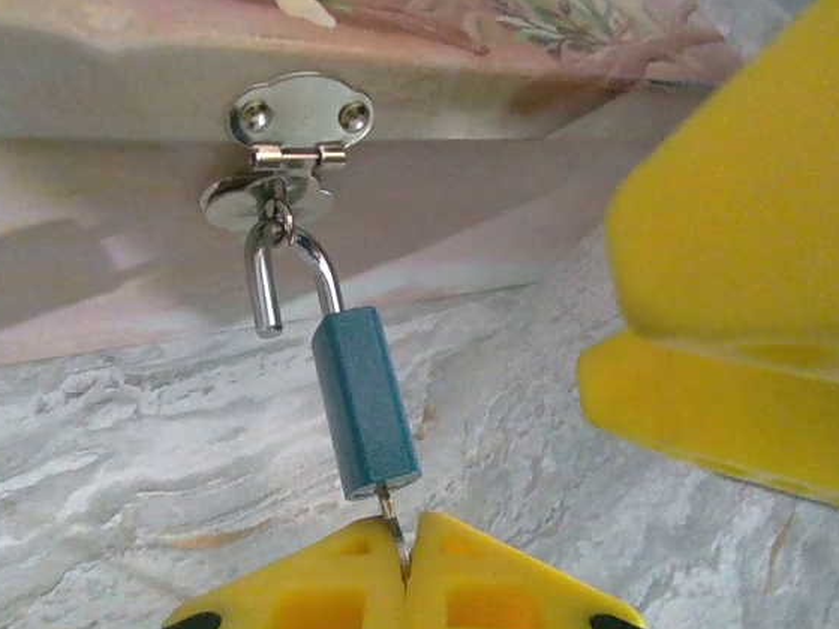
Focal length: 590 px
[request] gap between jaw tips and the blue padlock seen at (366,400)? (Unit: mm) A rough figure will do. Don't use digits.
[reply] thirty millimetres
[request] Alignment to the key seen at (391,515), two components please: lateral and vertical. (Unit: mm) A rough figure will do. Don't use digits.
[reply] left: two millimetres, then up: ten millimetres
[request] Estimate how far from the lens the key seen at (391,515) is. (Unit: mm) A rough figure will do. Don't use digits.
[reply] eighty-seven millimetres
